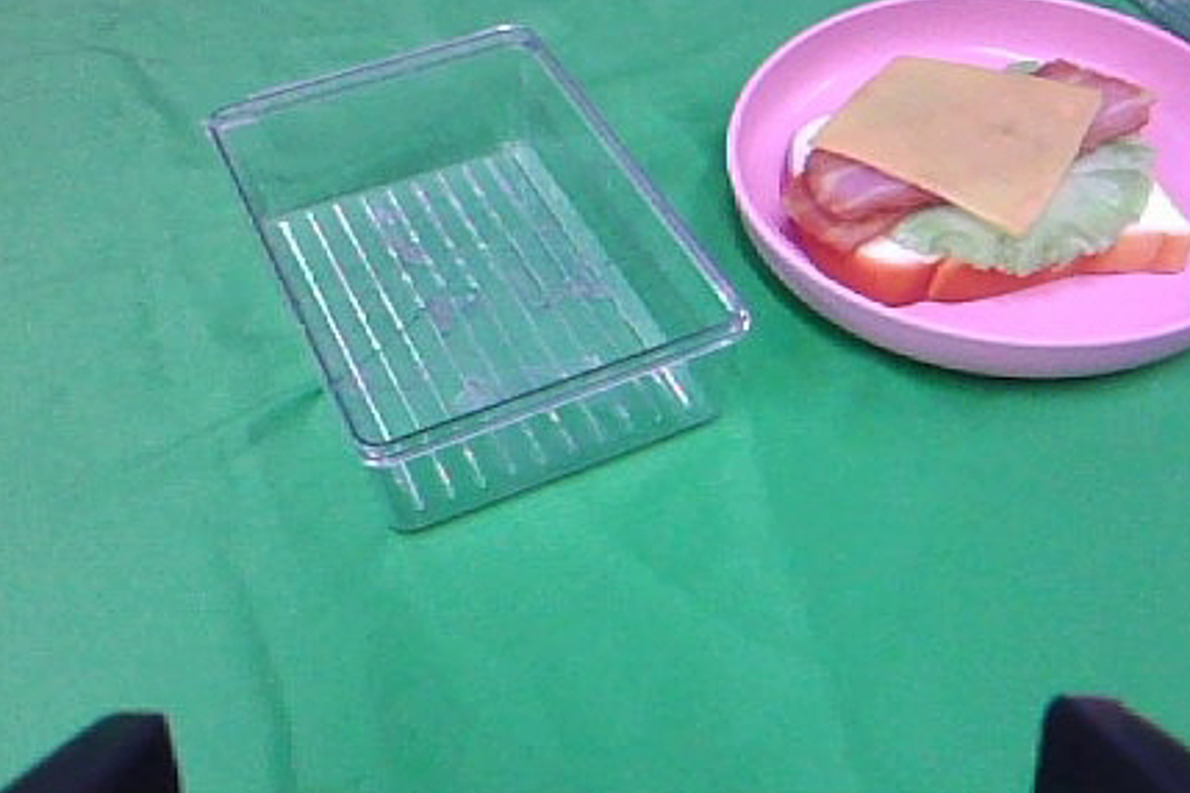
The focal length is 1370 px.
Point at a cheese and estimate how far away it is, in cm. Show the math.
Pixel: (986, 140)
Edge pixels: (872, 79), (1069, 169)
Span in the image = sqrt((1069 - 872)**2 + (169 - 79)**2) = 217 px
True span ~ 8.3 cm
Distance = focal length * true span / span in the image = 1370 * 8.3 / 217 = 52.4 cm
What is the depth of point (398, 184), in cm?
55.8
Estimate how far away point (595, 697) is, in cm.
40.3
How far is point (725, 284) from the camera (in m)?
0.45
